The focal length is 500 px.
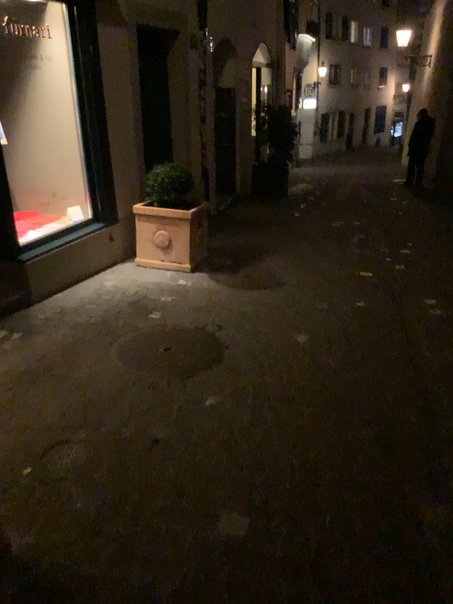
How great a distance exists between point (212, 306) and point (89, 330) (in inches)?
36.1

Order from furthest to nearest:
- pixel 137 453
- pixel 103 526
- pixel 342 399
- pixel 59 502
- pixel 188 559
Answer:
pixel 342 399
pixel 137 453
pixel 59 502
pixel 103 526
pixel 188 559

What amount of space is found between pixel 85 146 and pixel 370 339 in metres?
2.86

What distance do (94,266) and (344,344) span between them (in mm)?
2364

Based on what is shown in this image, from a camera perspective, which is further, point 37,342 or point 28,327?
point 28,327

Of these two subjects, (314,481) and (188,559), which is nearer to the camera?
(188,559)

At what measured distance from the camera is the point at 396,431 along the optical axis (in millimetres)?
2320

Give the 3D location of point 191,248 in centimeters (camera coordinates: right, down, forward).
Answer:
(-32, -44, 466)

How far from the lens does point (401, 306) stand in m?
3.82

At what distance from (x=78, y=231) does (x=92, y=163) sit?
627mm

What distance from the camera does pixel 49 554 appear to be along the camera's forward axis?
1.65 meters

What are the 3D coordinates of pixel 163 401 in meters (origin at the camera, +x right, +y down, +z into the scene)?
(-0.32, 0.53, 2.55)

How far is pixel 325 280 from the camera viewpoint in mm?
4340

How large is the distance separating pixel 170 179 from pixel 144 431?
2.75 m

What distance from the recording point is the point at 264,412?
246 centimetres

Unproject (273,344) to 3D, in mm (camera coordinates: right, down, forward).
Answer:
(302, 308, 3162)

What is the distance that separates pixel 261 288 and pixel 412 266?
1634 mm

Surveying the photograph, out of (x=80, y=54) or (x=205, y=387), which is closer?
(x=205, y=387)

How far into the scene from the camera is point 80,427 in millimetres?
2318

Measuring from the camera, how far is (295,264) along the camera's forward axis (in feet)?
15.6

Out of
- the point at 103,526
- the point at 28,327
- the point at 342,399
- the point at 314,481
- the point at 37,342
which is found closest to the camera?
the point at 103,526

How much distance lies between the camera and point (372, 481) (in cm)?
201

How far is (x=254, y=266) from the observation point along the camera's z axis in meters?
4.70
